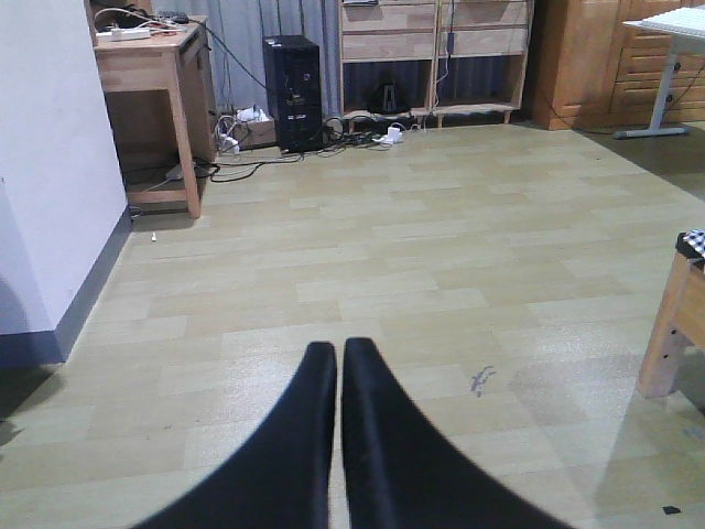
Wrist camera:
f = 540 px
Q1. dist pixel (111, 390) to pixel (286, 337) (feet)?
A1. 1.6

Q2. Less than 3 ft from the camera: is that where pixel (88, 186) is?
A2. No

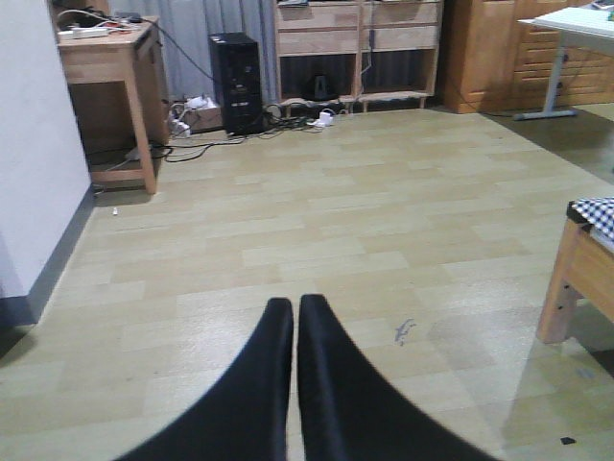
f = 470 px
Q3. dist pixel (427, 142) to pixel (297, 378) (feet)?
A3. 9.8

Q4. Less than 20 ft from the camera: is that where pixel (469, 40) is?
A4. Yes

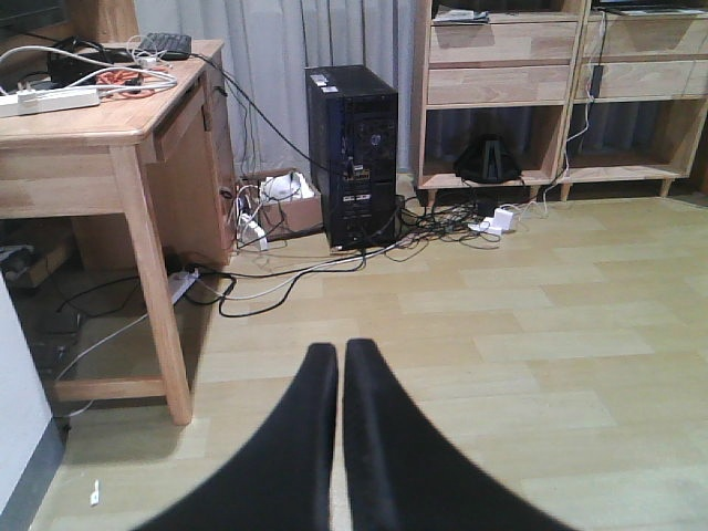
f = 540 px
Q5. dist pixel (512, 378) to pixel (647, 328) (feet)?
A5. 1.6

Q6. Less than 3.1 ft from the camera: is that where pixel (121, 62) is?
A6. No

